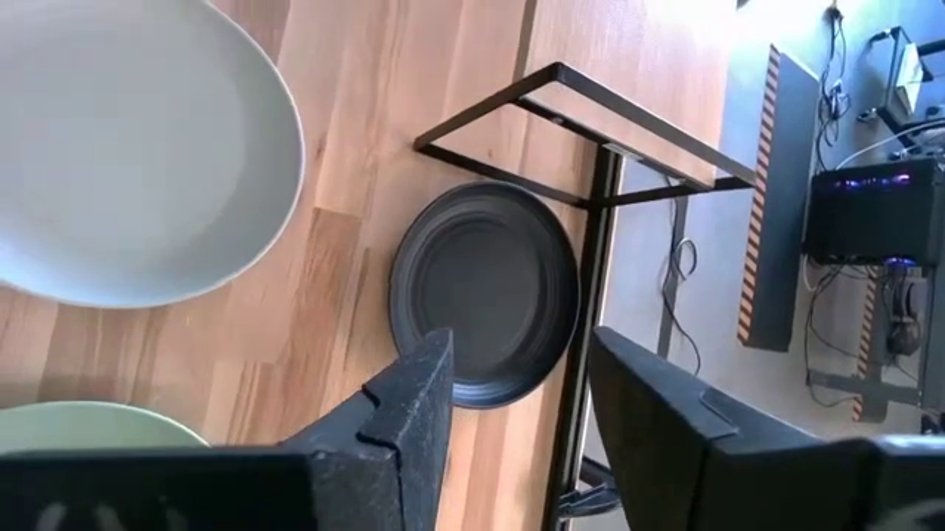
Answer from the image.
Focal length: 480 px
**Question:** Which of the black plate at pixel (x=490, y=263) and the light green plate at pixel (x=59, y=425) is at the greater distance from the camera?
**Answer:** black plate

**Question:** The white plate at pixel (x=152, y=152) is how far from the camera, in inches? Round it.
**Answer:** 12

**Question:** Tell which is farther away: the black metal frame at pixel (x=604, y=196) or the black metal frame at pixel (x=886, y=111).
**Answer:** black metal frame at pixel (x=886, y=111)

